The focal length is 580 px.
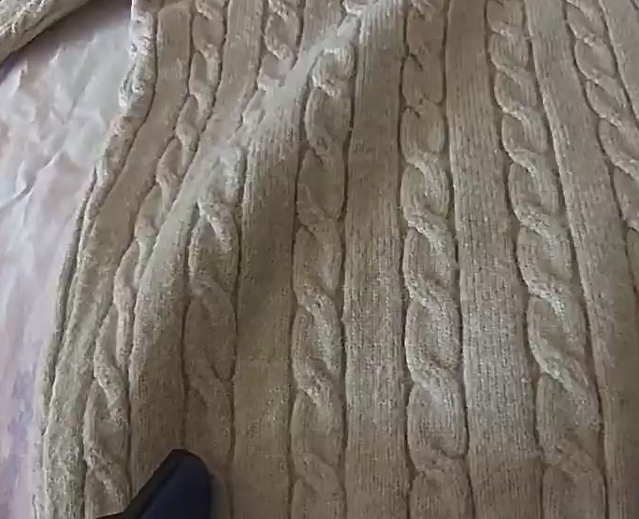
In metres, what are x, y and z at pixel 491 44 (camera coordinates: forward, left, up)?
(0.160, -0.049, 0.066)

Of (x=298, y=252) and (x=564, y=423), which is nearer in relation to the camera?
(x=564, y=423)

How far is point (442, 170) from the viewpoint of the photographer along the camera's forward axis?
0.447 feet

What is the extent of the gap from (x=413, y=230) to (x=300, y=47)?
8.1 cm

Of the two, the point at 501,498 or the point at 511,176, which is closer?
the point at 501,498

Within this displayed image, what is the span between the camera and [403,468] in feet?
0.342

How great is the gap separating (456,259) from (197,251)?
0.187 ft

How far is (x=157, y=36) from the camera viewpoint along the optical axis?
0.186m

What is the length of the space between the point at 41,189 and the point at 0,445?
0.084 meters

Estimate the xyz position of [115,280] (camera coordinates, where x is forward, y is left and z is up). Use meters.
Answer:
(0.135, 0.050, -0.004)

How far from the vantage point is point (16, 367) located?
0.145 meters

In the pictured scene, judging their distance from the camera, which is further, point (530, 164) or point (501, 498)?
point (530, 164)

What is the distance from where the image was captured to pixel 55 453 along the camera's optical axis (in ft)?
0.372

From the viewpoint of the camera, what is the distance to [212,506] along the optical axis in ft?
0.354

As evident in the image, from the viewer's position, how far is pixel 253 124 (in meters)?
0.146

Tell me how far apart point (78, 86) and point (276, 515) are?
0.582 feet

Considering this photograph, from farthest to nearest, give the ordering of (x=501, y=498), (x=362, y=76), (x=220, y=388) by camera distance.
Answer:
(x=362, y=76) → (x=220, y=388) → (x=501, y=498)

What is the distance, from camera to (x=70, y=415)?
0.381ft

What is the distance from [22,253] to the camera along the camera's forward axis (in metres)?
0.165

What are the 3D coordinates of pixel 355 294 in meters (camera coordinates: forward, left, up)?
(0.125, -0.008, -0.007)

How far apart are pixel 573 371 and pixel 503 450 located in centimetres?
2.2

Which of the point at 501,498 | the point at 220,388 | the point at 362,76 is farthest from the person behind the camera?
the point at 362,76

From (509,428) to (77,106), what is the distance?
0.184 m
